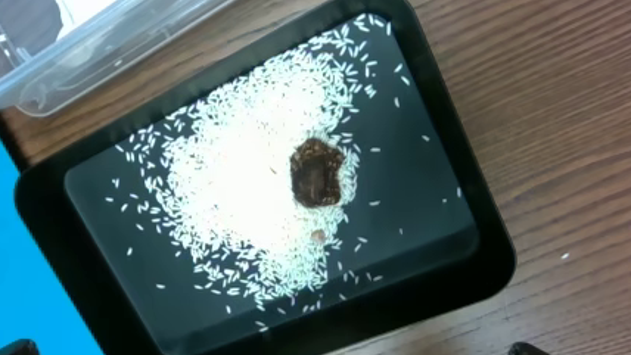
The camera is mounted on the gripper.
camera depth of the wooden desk located at <600, 105> - 11.6 in.
the black tray located at <450, 276> camera distance - 12.6 in.
the small brown scrap located at <316, 171> z-depth - 12.2 in.
depth of the spot at pixel <565, 41> - 11.3 in.
the spot at pixel <419, 19> depth from viewpoint - 11.4 in.
